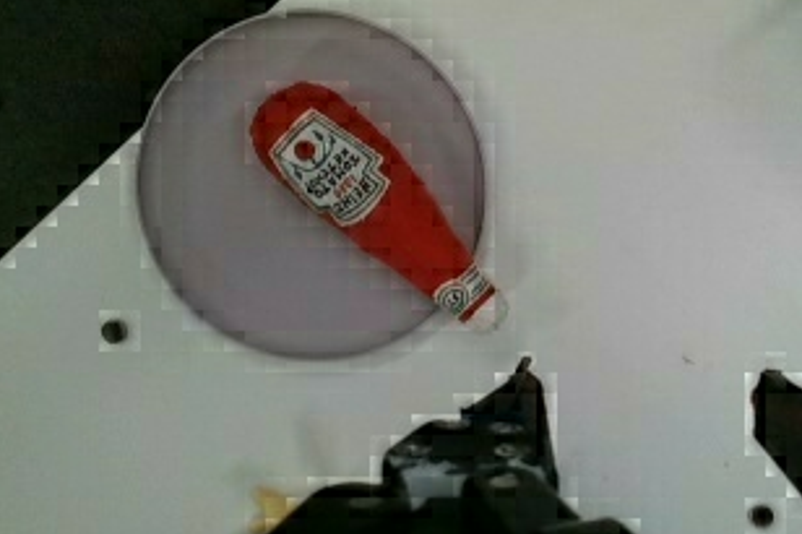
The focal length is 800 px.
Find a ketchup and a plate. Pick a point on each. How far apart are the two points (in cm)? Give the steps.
Ketchup: at (368, 196), depth ~ 52.9 cm
Plate: at (217, 240), depth ~ 55.9 cm
Offset in the image plane ~ 11.3 cm
Depth offset = 55.9 - 52.9 = 3.0 cm
Distance = sqrt(offset in the image plane**2 + depth offset**2) = sqrt(11.3**2 + 3.0**2) = 11.7 cm
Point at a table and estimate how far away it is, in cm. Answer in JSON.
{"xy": [714, 217], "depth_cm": 58.2}
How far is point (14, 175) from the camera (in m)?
1.277
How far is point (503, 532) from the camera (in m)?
0.097
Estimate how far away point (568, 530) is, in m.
0.092
